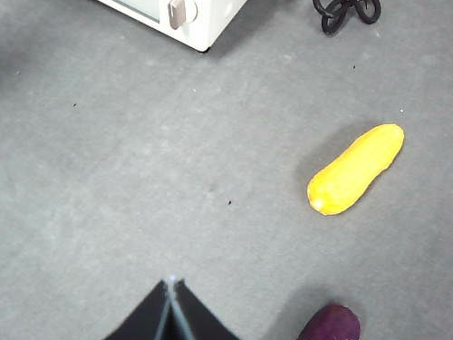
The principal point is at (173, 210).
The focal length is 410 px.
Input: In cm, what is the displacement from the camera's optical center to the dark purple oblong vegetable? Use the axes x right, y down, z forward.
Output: (12.9, 10.7, 34.2)
